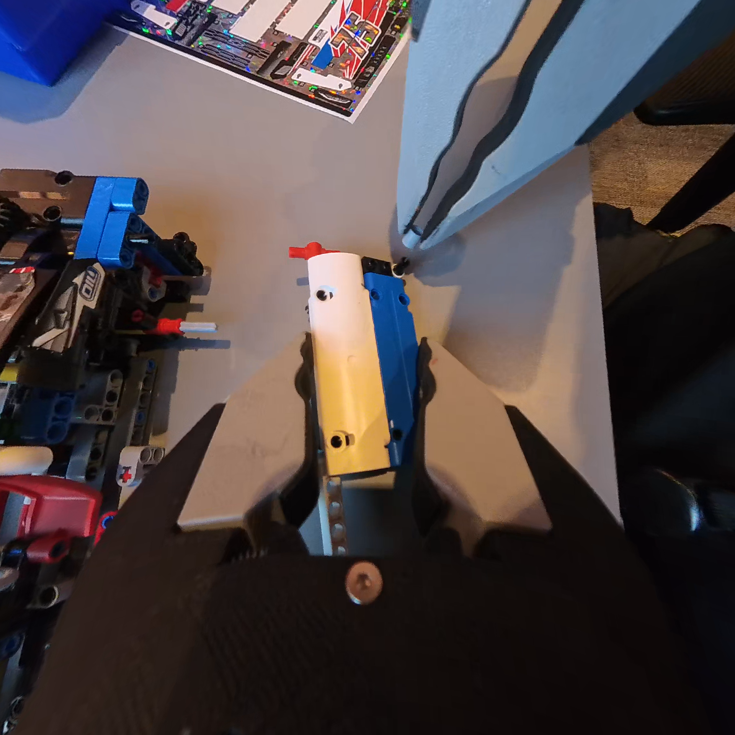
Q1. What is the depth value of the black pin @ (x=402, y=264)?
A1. I'd say 15.7 centimeters.

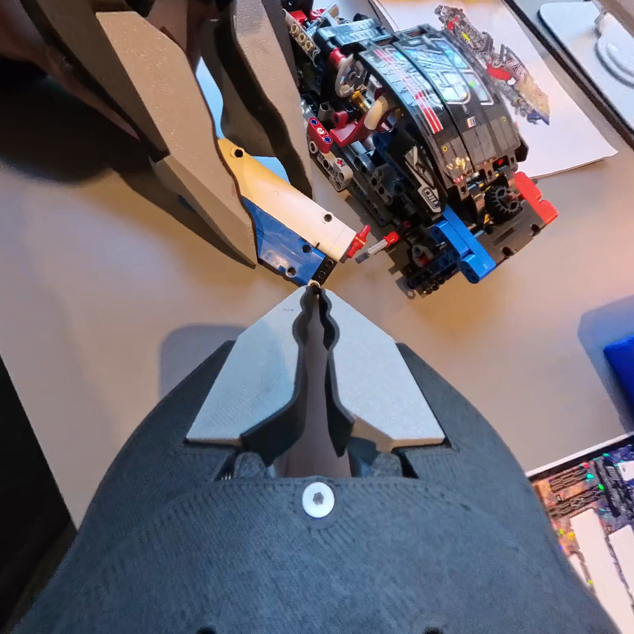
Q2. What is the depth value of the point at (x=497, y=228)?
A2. I'd say 15.4 centimeters.

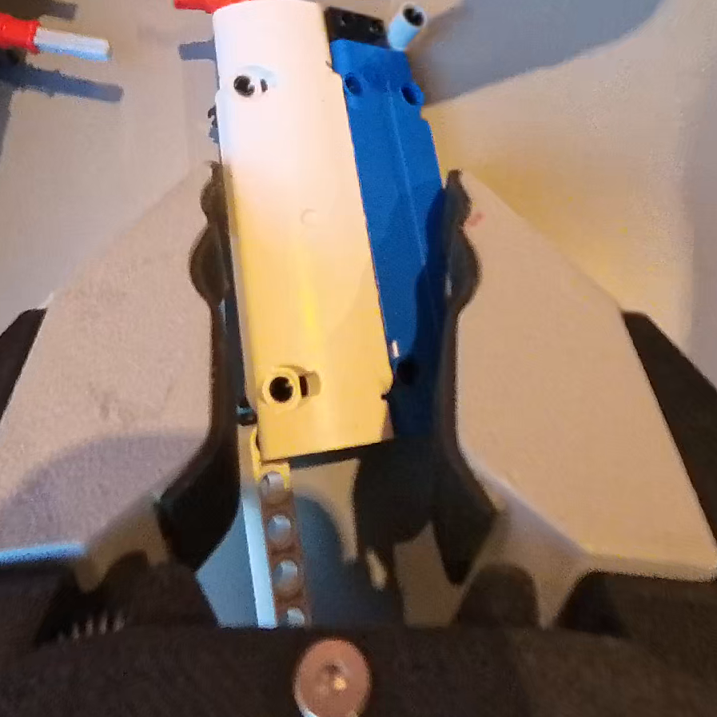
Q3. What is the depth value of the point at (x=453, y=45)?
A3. I'd say 15.7 centimeters.

